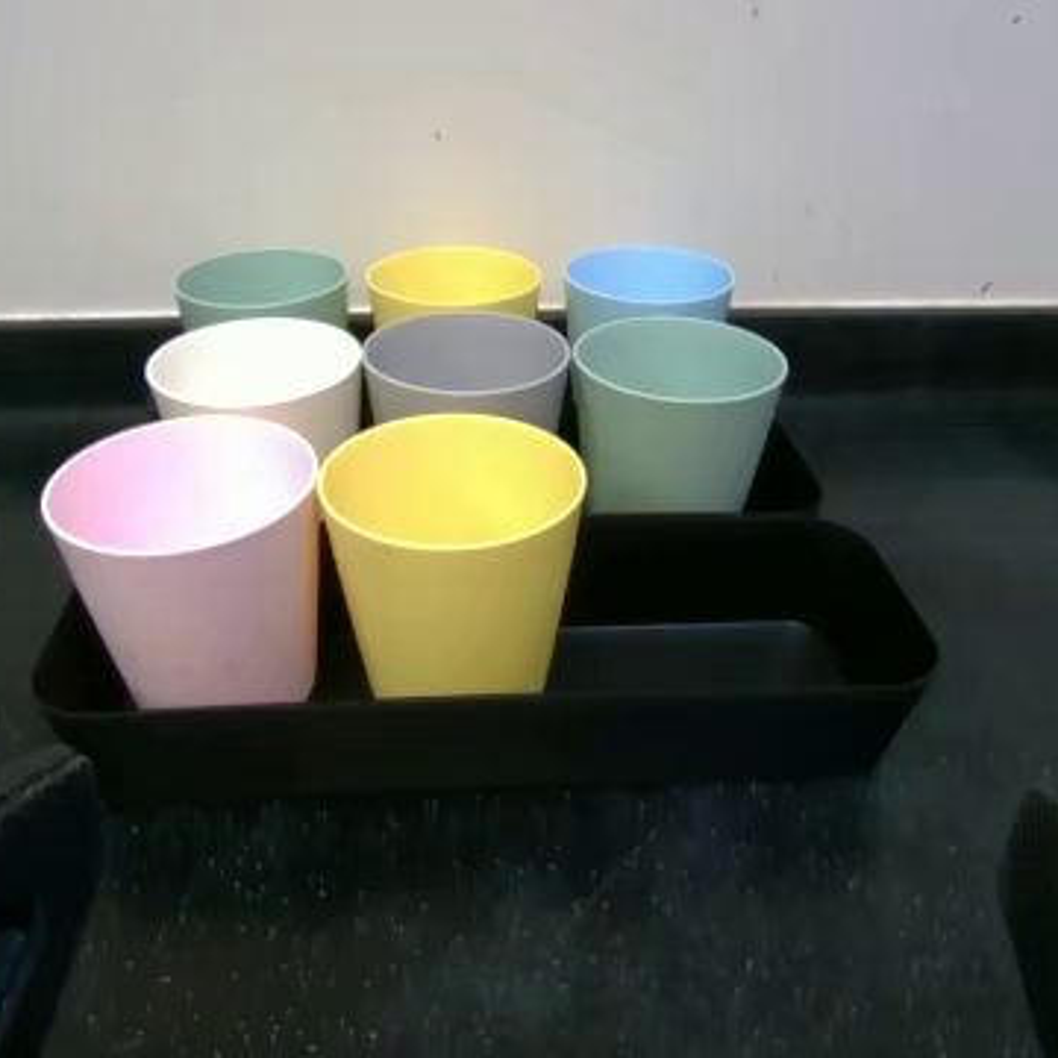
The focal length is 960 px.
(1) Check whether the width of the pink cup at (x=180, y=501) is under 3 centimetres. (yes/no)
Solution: No
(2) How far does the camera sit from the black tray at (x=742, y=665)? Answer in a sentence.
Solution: Measured from the camera, the black tray at (x=742, y=665) is 32.8 centimetres away.
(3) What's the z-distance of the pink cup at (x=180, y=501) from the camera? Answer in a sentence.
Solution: The z-distance from the camera to the pink cup at (x=180, y=501) is 28.9 centimetres.
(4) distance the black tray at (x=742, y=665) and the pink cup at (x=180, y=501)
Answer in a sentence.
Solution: The distance of the black tray at (x=742, y=665) from the pink cup at (x=180, y=501) is about 19.3 centimetres.
